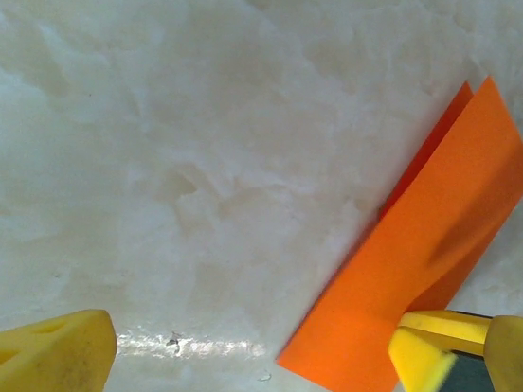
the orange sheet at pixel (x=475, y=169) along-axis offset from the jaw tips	155 mm.
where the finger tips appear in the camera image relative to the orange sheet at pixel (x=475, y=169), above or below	Below.
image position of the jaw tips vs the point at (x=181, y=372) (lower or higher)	Higher.
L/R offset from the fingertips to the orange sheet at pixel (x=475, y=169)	Right by 114 mm.
